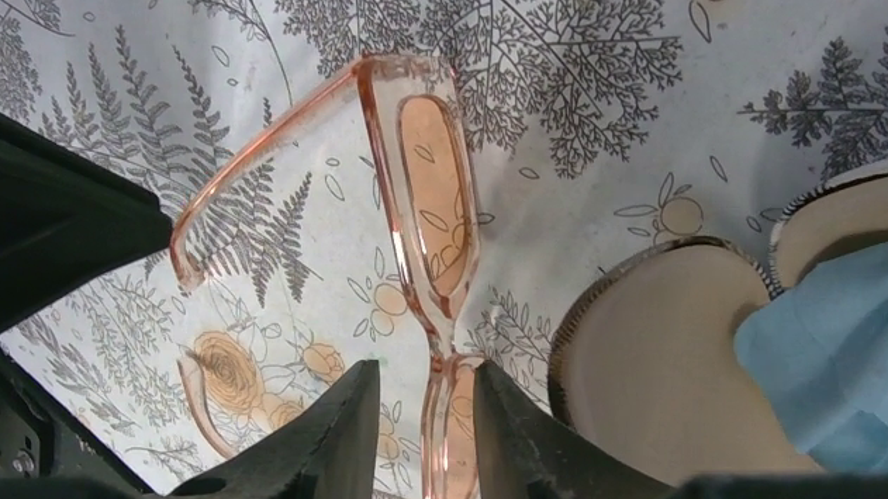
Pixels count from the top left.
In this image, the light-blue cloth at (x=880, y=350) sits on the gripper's right.
